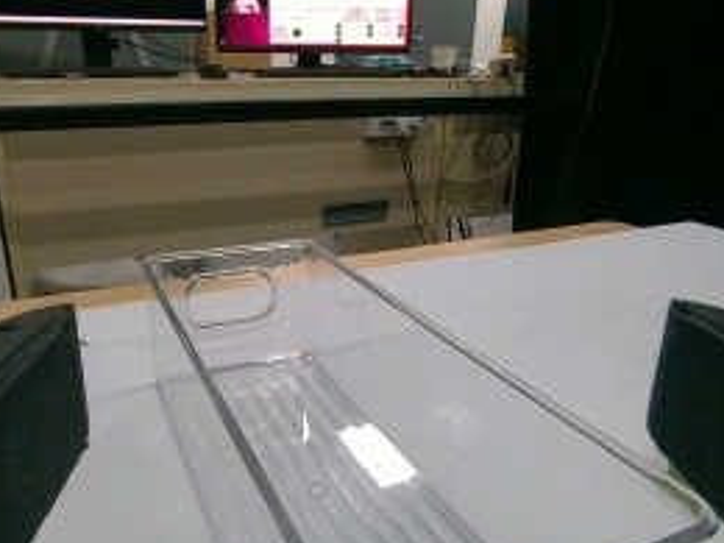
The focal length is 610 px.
depth of the surface at (502, 45) relative to the surface at (625, 207), how much more
Answer in a sentence. -> That's about 0.96 meters.
depth of the surface at (20, 249) relative to the tray at (366, 416), how much more
Answer in a sentence. -> That's about 1.01 meters.
depth of the surface at (104, 246) relative to the surface at (37, 96), how much more
Answer in a sentence. -> That's about 0.20 meters.
What is the distance between the tray at (366, 416) and the surface at (20, 249), measured point to point? Answer in a sentence. -> My estimate is 1.29 meters.
